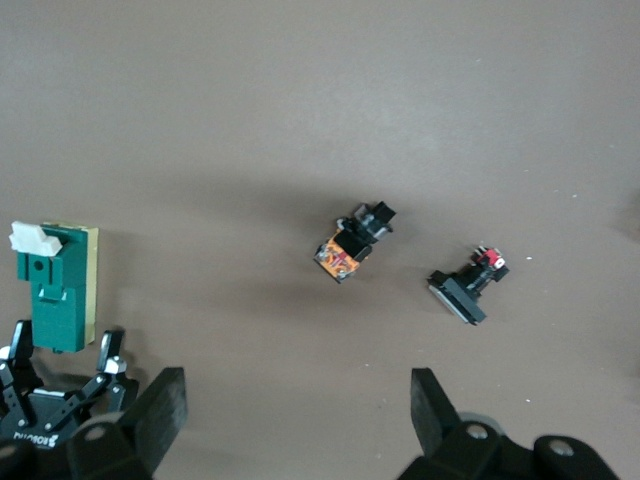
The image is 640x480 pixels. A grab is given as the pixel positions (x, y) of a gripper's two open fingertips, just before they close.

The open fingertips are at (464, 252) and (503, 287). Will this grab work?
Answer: Yes

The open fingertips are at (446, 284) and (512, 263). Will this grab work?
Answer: No

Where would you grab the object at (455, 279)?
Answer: [[436, 262], [488, 307]]

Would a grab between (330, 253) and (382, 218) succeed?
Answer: No

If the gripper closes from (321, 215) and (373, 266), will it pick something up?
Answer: Yes

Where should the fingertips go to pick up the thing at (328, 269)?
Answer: [[327, 213], [379, 255]]

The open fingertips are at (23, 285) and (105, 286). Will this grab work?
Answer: Yes

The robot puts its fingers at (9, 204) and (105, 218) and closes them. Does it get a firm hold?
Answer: No

